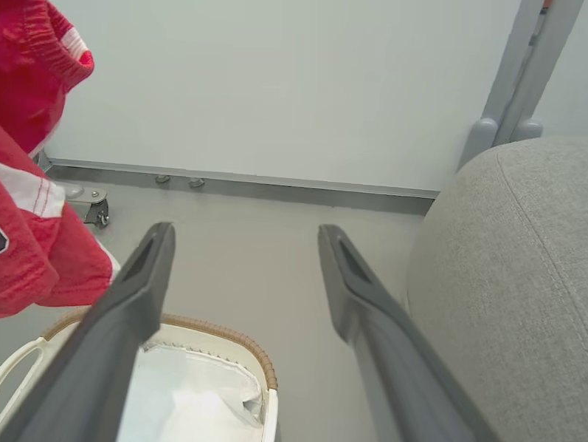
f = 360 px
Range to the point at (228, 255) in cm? roughly 70.2 cm
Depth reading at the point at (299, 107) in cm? roughly 66.2 cm
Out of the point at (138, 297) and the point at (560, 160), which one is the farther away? the point at (560, 160)
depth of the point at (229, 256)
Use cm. roughly 69.9 cm
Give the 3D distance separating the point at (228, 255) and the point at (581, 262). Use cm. roughly 53.5 cm
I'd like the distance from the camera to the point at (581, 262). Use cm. roughly 27.6 cm
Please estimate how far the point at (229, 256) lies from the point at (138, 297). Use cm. roughly 63.0 cm
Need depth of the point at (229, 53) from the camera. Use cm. roughly 60.7 cm
